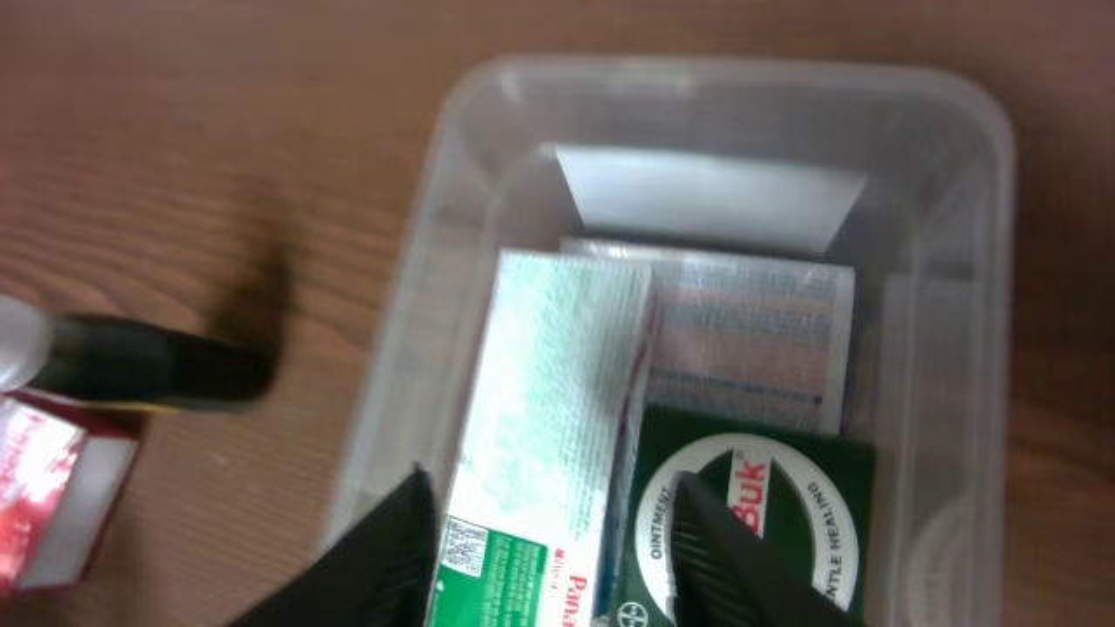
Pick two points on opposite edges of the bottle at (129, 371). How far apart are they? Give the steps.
Actual span ~ 3.1 cm
Edges: (122, 409), (139, 323)
Apparent span = sqrt((139 - 122)**2 + (409 - 323)**2) = 88 px
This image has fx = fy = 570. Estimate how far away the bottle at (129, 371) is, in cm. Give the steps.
Distance = focal length * actual span / apparent span = 570 * 3.1 / 88 = 20.1 cm
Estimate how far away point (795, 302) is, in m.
0.180
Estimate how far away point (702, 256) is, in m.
0.188
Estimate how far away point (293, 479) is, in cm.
24.8
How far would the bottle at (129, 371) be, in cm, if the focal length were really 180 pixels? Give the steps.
Distance = focal length * actual span / apparent span = 180 * 3.1 / 88 = 6.3 cm
